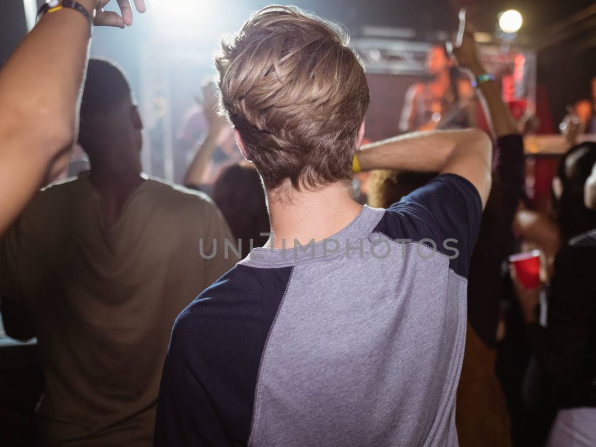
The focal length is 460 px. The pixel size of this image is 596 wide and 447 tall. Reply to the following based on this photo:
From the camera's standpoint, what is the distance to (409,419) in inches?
33.6

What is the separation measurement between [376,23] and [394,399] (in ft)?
24.7

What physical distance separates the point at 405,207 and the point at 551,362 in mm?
1013

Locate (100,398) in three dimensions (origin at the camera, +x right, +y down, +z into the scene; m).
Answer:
(-0.61, 0.54, 1.44)

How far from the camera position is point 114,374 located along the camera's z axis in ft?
4.74

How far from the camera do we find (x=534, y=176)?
6592mm

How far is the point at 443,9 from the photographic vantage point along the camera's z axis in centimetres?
726

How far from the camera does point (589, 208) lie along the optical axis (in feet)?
6.04

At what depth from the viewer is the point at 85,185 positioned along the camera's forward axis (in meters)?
1.50

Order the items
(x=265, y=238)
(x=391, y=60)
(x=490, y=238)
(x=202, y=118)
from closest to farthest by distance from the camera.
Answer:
(x=490, y=238) → (x=265, y=238) → (x=202, y=118) → (x=391, y=60)

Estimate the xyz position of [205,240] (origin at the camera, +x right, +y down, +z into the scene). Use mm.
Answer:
(-301, 58, 1528)

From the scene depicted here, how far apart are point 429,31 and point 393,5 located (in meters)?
0.74

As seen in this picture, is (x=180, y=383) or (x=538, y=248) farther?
(x=538, y=248)

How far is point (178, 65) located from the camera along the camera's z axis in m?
8.42

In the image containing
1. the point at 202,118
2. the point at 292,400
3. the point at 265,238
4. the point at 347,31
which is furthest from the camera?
the point at 202,118

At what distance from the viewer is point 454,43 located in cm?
168

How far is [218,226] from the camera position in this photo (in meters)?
1.57

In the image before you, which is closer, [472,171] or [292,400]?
[292,400]

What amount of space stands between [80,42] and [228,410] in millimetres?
577

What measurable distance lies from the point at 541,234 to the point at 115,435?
6.91 ft

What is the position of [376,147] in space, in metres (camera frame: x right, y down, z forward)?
(0.22, -0.21, 1.25)

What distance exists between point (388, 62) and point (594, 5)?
143 inches

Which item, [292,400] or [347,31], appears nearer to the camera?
[292,400]
